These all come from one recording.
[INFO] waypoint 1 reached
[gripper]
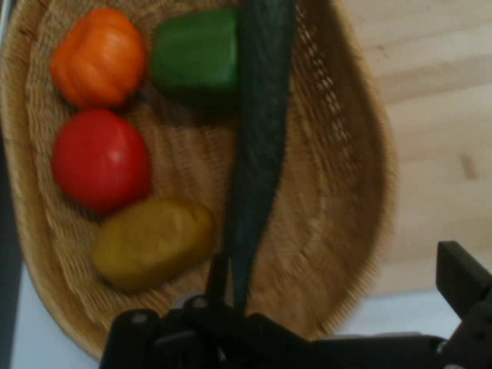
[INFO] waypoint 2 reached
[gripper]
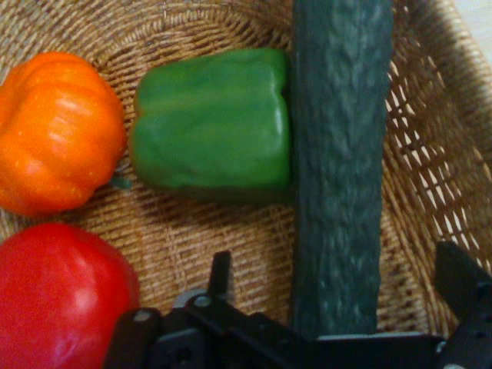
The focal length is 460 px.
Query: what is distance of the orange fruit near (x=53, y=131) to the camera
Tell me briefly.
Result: Roughly 202 millimeters from the viewpoint.
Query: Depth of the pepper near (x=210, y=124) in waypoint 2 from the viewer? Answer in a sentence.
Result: It's about 195 millimeters away.
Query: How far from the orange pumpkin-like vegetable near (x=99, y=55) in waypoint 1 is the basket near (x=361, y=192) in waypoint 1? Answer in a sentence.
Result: They're about 216 millimeters apart.
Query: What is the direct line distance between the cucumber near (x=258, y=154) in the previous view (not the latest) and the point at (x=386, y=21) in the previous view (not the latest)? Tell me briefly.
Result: Just about 164 millimeters.
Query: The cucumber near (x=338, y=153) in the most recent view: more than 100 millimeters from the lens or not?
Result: Yep.
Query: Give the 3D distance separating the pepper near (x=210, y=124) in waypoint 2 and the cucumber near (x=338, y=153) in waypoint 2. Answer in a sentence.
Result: That's roughly 56 millimeters.
